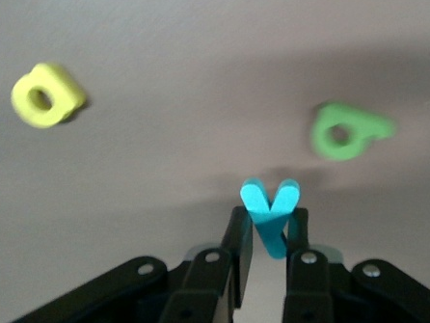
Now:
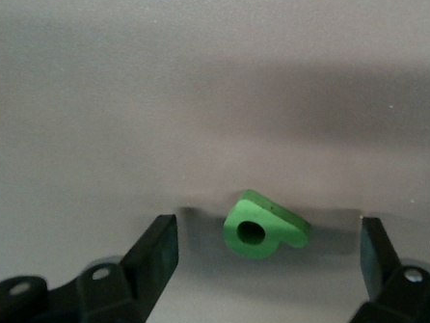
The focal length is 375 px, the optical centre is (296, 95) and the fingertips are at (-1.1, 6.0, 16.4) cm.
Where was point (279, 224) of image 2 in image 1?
[365, 120]
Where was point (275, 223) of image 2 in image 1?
[361, 120]
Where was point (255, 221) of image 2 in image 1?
[342, 122]
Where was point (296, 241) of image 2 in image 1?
[385, 131]
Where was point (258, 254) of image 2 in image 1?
[354, 152]
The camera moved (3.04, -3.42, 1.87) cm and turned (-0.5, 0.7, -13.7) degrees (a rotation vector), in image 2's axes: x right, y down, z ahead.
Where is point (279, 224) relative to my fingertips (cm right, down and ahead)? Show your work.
In image 1: (365, 120)
Lens distortion: small
Without the rotation = (365, 120) rotated by (0.5, -0.7, 13.7) degrees = (353, 132)
Disparity in y = 132 - 224 = -92 px
Pixels from centre = 132 - 95 = 37 px
Depth = (focal length * move down - pixels from centre * move ahead) / disparity = (375 * (-3.42) - 37 * 1.87) / (-92) = (-1282.5 - 69.19) / (-92) = -1351.69 / (-92) = 14.7 cm
Right of the camera = (x - centre x) * depth / focal length = (279 - 296) * 14.7 / 375 = -0.7 cm
Down from the camera = (y - centre y) * depth / focal length = (224 - 95) * 14.7 / 375 = 5.1 cm
Offset = (right, down, depth) - fingertips = (-0.7, 5.1, 14.7) - (-1.1, 6.0, 16.4) = (0.4, -0.9, -1.7) cm
Between the fingers? maybe
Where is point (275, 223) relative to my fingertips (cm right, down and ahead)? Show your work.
In image 1: (361, 120)
Lens distortion: small
Without the rotation = (361, 120) rotated by (0.5, -0.7, 13.7) degrees = (349, 131)
Disparity in y = 131 - 223 = -92 px
Pixels from centre = 131 - 95 = 36 px
Depth = (focal length * move down - pixels from centre * move ahead) / disparity = (375 * (-3.42) - 36 * 1.87) / (-92) = (-1282.5 - 67.32) / (-92) = -1349.82 / (-92) = 14.7 cm
Right of the camera = (x - centre x) * depth / focal length = (275 - 296) * 14.7 / 375 = -0.8 cm
Down from the camera = (y - centre y) * depth / focal length = (223 - 95) * 14.7 / 375 = 5.0 cm
Offset = (right, down, depth) - fingertips = (-0.8, 5.0, 14.7) - (-1.1, 6.0, 16.4) = (0.3, -1.0, -1.7) cm
Between the fingers? maybe
